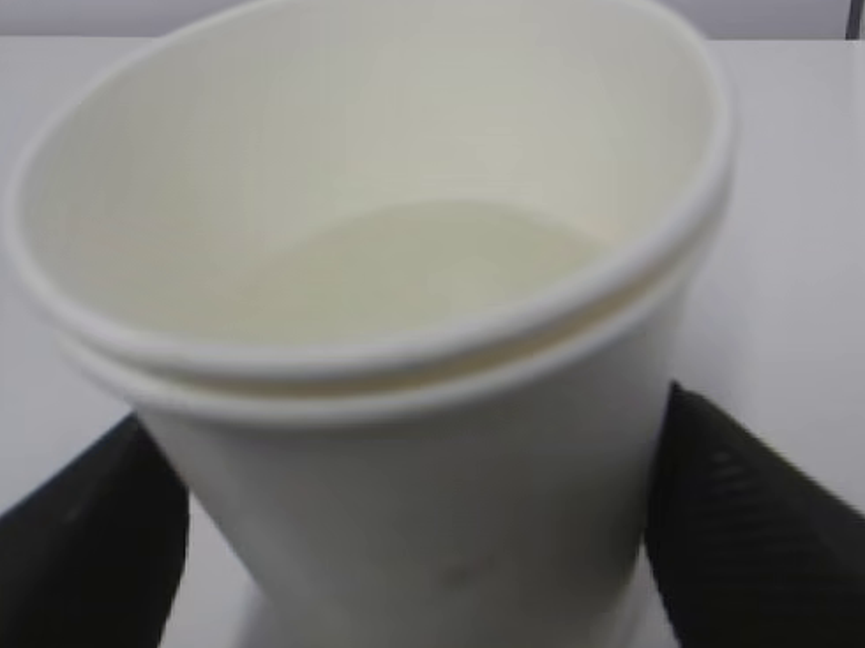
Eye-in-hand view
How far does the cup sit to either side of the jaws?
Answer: right by 0.008 m
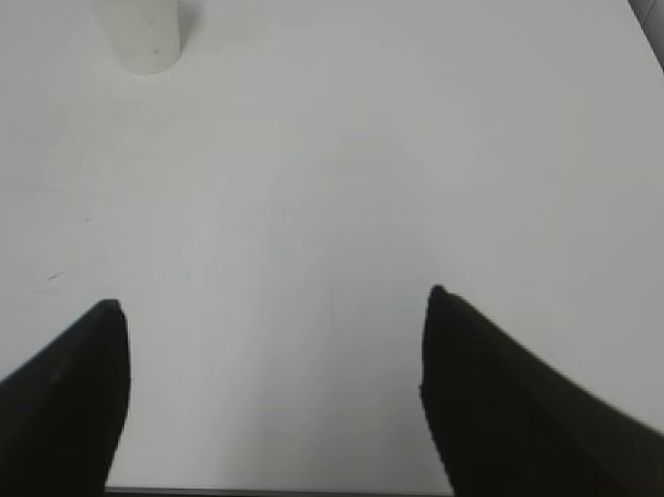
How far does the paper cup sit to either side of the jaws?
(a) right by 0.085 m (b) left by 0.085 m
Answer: (b) left by 0.085 m
